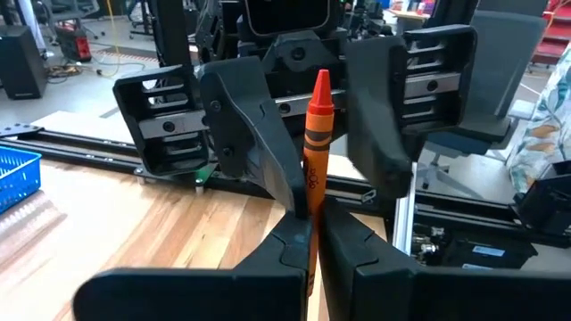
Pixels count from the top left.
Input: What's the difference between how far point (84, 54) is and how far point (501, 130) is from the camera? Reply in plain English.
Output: by 234.0 cm
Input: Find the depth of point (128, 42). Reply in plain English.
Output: Around 476.0 cm.
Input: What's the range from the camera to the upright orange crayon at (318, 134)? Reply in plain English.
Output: That's 8.8 cm.
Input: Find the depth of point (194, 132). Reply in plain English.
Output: Roughly 16.5 cm.
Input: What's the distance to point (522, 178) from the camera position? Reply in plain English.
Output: That's 206.3 cm.
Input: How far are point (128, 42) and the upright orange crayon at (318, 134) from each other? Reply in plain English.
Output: Best guess: 573.4 cm.
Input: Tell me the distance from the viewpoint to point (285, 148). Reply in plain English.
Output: Approximately 9.4 cm.
